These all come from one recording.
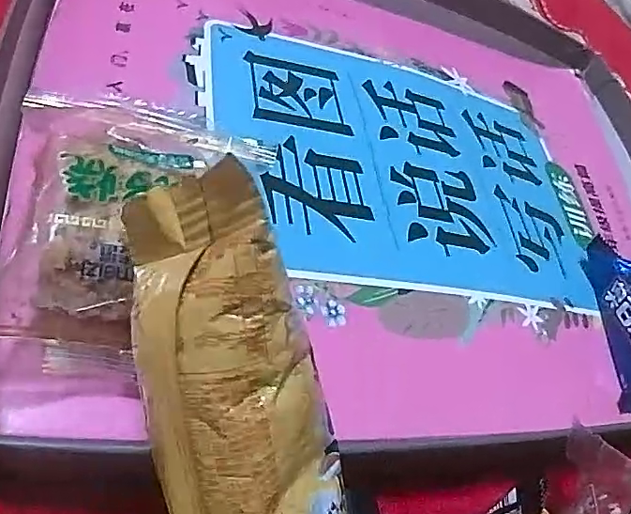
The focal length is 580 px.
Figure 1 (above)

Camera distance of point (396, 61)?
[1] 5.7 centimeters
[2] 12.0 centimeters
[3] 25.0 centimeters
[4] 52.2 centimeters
[3]
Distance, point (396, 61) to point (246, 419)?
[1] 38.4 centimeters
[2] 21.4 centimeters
[2]
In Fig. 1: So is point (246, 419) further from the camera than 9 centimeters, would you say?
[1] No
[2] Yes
[1]
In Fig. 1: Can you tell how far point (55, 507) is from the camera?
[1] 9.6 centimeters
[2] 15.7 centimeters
[1]
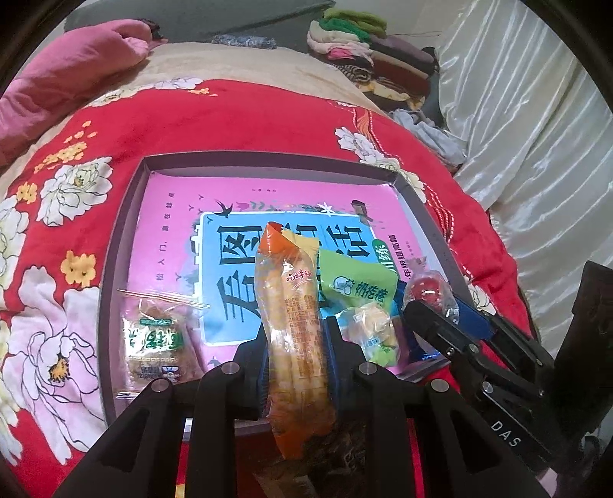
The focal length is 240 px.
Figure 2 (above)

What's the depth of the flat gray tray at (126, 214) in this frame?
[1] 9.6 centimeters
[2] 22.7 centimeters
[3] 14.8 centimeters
[3]
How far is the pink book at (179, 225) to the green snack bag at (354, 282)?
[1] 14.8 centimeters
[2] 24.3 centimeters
[1]
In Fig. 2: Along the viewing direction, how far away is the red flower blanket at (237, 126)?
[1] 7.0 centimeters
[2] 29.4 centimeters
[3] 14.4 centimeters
[2]
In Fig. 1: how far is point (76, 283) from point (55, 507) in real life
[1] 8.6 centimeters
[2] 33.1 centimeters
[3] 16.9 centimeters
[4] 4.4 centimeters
[4]
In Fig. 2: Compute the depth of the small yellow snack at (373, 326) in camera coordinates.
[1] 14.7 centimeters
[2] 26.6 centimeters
[1]
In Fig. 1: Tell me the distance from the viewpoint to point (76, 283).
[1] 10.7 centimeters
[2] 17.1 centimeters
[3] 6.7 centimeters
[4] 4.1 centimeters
[1]
